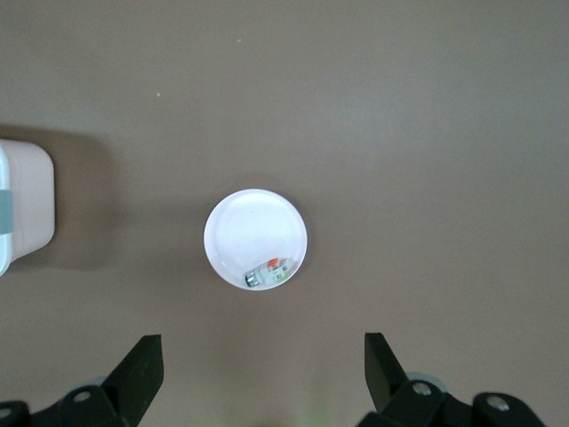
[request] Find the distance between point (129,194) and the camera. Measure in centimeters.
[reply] 63.2cm
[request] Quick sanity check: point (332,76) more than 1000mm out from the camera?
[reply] nope
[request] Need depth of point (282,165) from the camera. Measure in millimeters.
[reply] 609mm
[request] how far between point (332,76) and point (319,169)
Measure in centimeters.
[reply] 15.7cm
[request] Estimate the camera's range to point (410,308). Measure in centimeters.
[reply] 63.8cm
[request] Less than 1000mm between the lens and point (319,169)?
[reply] yep
